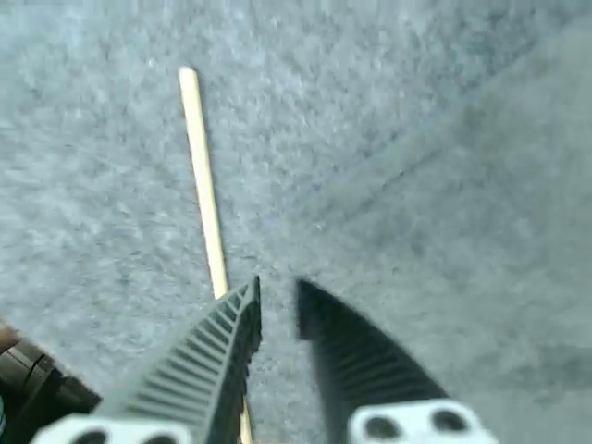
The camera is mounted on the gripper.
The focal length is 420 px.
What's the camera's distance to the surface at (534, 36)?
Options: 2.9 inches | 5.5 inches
5.5 inches
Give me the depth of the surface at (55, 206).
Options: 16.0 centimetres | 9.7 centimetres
16.0 centimetres
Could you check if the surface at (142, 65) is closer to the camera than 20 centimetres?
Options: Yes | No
Yes
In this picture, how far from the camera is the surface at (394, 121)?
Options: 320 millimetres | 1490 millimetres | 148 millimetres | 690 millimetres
148 millimetres
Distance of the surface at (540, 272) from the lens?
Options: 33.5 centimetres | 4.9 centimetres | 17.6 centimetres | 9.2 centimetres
17.6 centimetres
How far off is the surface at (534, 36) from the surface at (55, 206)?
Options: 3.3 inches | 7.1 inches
7.1 inches
